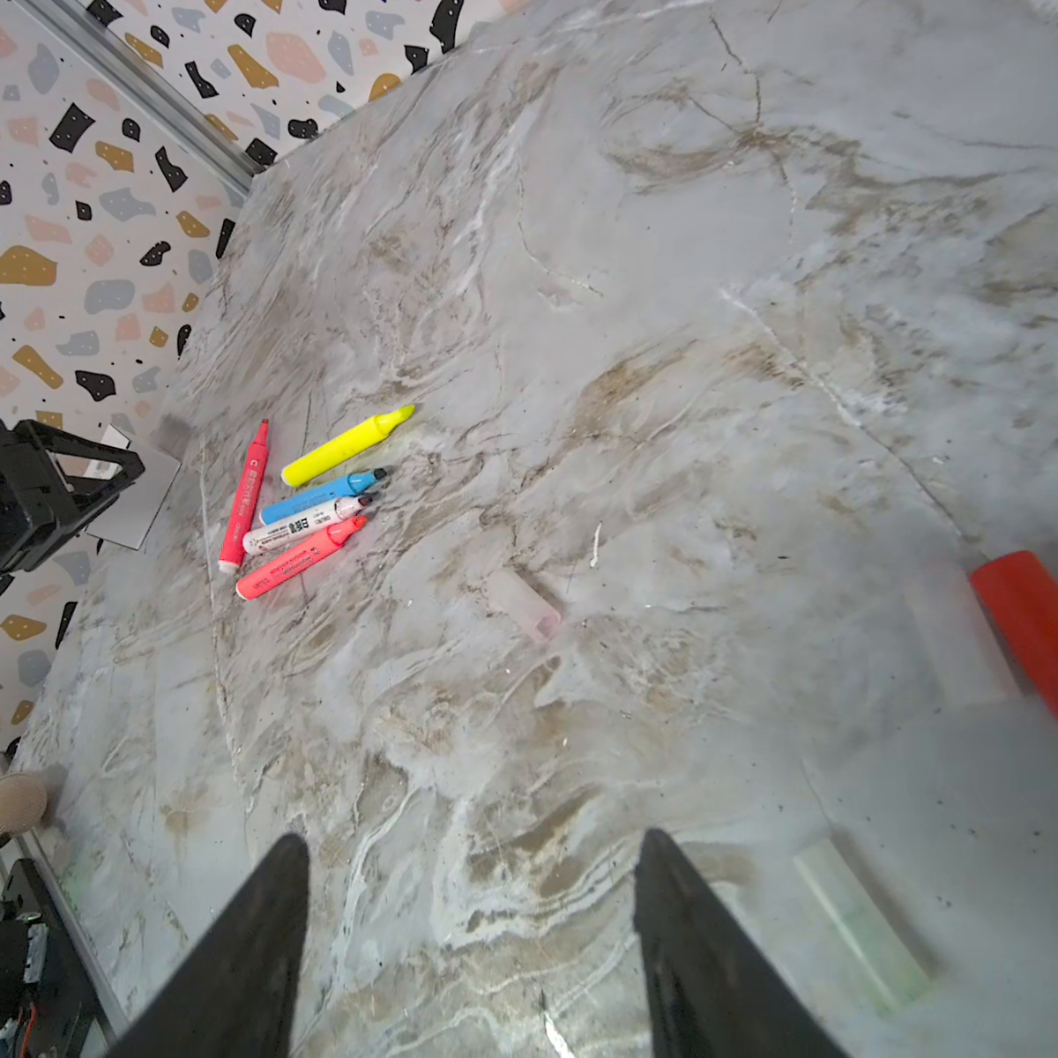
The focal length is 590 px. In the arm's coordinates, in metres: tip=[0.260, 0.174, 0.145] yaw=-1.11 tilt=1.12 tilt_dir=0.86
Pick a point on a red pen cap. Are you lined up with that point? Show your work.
Red pen cap: at (1052, 636)
Going straight down, the gripper lands at: (736, 877)
Gap right in the image ~ 0.091 m
Gap up in the image ~ 0.049 m
Image right, in the arm's axes = (cos(yaw), sin(yaw)) = (cos(-1.11), sin(-1.11)) = (0.445, -0.896)
Image up, in the arm's axes = (-sin(yaw), cos(yaw)) = (0.896, 0.445)
Move = gap right * image right + gap up * image up = 0.091 * (0.445, -0.896) + 0.049 * (0.896, 0.445) = (0.084, -0.060) m
New position = tip + move = (0.260, 0.174) + (0.084, -0.060) = (0.344, 0.114) m
Length of the move = sqrt(0.084**2 + (-0.060)**2) = 0.103 m
Lined up (within 0.02 m)? 0.103 >= 0.02, so no
